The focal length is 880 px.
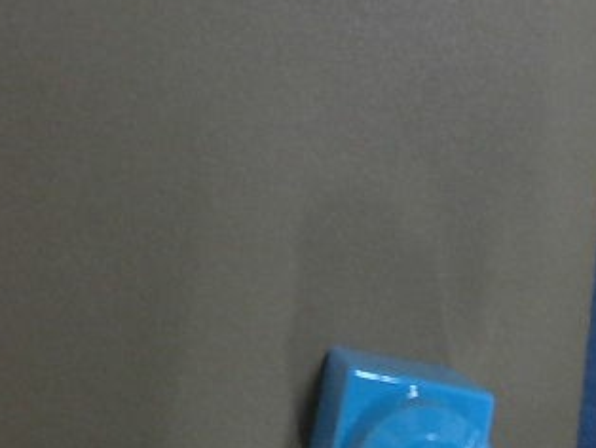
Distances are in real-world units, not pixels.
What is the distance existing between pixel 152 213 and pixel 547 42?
11.1 centimetres

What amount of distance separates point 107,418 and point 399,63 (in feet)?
0.375

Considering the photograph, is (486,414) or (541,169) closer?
(486,414)

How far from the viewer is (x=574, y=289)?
22.6 cm

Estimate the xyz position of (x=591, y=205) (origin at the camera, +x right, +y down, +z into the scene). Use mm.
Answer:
(76, -5, 227)

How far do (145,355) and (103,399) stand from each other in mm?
14

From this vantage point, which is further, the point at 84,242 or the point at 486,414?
the point at 84,242

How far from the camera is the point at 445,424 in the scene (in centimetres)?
17.0

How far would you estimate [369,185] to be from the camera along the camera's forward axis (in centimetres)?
22.3

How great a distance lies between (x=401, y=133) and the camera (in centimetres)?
22.4

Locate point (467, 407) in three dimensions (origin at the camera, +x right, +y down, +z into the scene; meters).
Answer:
(0.035, 0.038, 0.185)

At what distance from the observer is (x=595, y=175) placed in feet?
0.745

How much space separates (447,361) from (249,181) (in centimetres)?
6.7

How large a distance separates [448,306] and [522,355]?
22 mm

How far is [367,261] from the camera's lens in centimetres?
22.3

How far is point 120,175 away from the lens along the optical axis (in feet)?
0.718

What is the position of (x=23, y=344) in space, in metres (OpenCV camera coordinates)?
(-0.066, 0.029, 0.217)

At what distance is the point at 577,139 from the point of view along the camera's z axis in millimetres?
227

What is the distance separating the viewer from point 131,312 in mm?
219
